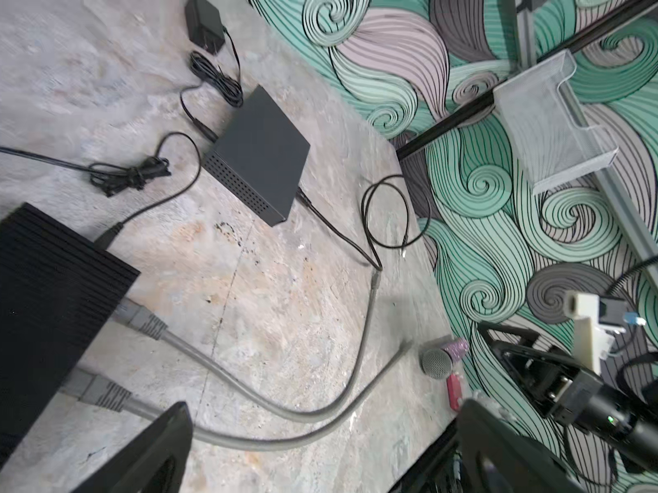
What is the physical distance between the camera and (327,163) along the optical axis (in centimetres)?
50.0

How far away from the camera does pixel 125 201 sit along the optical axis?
211 mm

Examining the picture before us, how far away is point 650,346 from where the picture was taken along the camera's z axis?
1.848 feet

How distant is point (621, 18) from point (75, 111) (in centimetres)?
103.0

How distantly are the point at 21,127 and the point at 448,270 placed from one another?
860 mm

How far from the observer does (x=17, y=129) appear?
0.175m

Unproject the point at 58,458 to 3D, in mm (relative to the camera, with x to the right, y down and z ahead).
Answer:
(-143, 105, 140)

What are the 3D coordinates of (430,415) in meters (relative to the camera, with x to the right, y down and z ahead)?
(0.175, 0.274, 0.474)

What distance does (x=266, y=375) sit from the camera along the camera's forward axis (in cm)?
25.4

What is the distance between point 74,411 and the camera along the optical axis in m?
0.151

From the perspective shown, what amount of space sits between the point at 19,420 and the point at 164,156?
0.655ft

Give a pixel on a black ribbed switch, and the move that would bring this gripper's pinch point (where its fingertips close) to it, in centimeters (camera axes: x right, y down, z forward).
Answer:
[13,325], offset (-14.7, -1.8, 3.5)

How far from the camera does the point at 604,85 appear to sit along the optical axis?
2.201 feet

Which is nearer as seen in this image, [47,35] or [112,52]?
[47,35]

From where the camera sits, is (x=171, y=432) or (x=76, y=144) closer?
(x=171, y=432)

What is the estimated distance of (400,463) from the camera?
366 millimetres

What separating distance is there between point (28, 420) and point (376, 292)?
1.340ft

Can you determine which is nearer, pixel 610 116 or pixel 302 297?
pixel 302 297
